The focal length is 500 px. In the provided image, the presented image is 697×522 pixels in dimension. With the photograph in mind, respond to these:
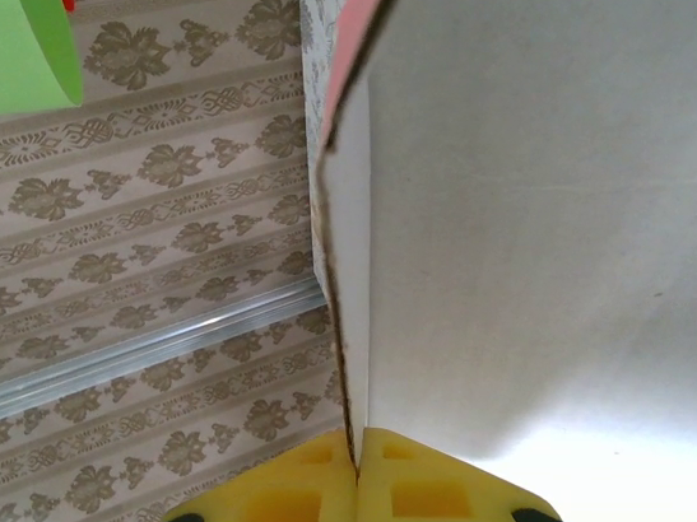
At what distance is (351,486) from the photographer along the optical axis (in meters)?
0.070

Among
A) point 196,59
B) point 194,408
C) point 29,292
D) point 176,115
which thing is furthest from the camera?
point 194,408

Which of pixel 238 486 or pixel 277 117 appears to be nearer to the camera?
pixel 238 486

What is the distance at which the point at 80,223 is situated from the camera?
580 millimetres

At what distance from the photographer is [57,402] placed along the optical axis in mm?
789

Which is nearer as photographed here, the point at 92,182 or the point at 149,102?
the point at 149,102

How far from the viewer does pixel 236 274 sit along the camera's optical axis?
0.791 meters

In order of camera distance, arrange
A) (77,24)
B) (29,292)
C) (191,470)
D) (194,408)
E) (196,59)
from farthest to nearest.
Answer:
(194,408), (191,470), (29,292), (196,59), (77,24)

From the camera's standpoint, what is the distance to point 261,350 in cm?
84.8

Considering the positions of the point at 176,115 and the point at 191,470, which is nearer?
the point at 176,115

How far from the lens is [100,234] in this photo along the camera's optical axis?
23.92 inches

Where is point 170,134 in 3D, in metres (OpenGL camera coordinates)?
(-0.190, 0.135, -0.530)

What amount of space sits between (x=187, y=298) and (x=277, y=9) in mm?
481

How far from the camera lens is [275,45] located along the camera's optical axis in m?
0.492

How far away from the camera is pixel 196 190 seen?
61.2 cm

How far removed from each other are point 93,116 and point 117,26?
0.098 metres

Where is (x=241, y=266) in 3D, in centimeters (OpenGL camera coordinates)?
(-16.7, -0.9, -77.9)

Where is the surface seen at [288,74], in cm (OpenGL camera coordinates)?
(-6.3, 19.7, -52.6)

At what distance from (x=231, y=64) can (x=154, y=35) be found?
0.077 metres

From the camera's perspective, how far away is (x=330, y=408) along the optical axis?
800 mm

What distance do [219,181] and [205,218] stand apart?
0.068 metres

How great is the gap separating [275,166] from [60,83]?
50.1 centimetres

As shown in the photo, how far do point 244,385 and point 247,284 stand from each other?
6.51 inches
